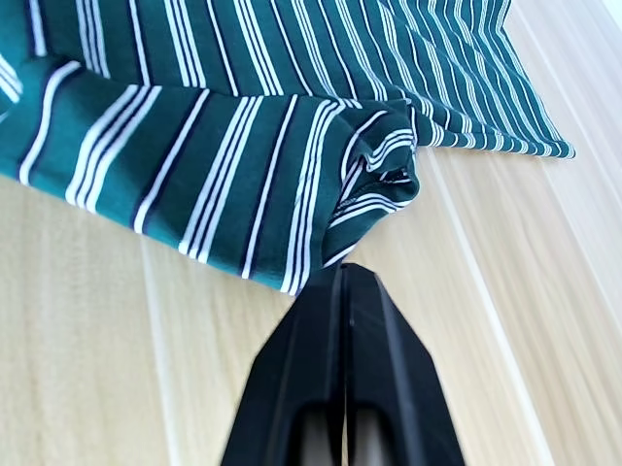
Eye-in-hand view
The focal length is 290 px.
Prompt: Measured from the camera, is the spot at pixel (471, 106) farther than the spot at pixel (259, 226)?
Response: yes

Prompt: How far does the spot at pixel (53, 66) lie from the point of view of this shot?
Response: 3.7 inches

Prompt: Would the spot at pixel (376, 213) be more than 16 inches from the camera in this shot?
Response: no

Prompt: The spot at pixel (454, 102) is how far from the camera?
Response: 9.9 inches

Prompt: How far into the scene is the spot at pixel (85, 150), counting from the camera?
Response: 3.9 inches

